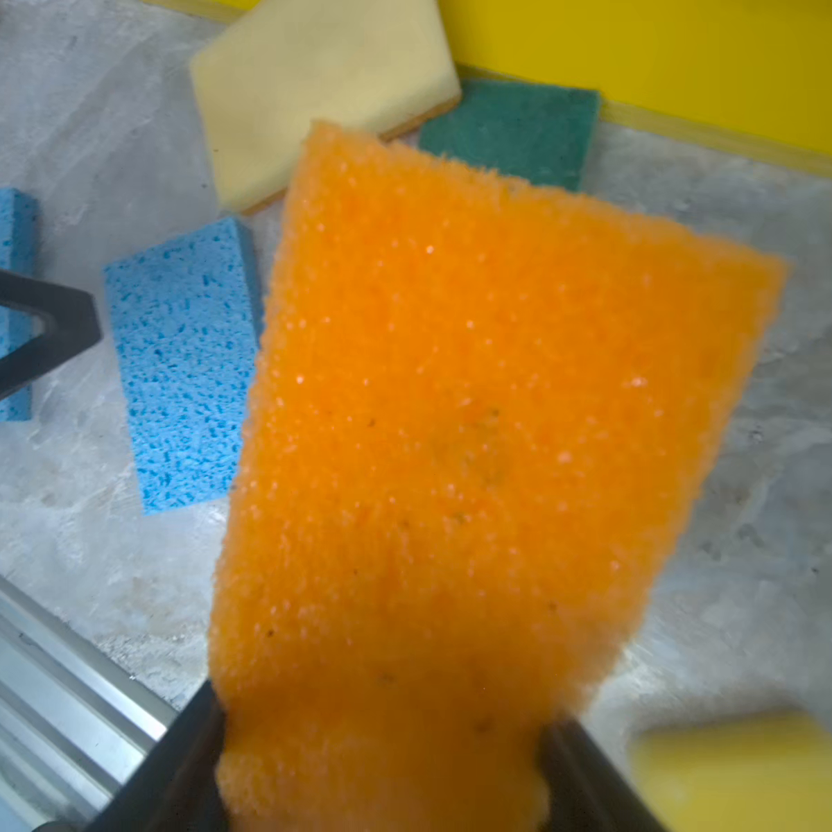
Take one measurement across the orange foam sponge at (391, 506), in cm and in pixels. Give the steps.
Actual size: about 6.3 cm
Opposite edges: (240, 464), (652, 579)
Size in pixels = sqrt((652 - 240)^2 + (579 - 464)^2) = 428 px
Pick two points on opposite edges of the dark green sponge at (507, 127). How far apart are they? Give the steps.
Actual size: about 6.3 cm
Opposite edges: (440, 116), (590, 142)
Size in pixels = sqrt((590 - 440)^2 + (142 - 116)^2) = 152 px
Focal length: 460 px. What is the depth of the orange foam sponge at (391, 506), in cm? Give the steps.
Distance from the camera = focal length * actual size / size in pixels = 460 * 6.3 / 428 = 6.8 cm
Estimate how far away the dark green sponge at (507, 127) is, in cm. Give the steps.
Distance from the camera = focal length * actual size / size in pixels = 460 * 6.3 / 152 = 19.1 cm
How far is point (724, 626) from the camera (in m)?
0.184
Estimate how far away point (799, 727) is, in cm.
17.1
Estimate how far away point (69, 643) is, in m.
0.252
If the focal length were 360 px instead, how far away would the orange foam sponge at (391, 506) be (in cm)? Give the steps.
Distance from the camera = focal length * actual size / size in pixels = 360 * 6.3 / 428 = 5.3 cm
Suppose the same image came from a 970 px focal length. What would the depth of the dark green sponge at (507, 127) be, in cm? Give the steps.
Distance from the camera = focal length * actual size / size in pixels = 970 * 6.3 / 152 = 40.2 cm
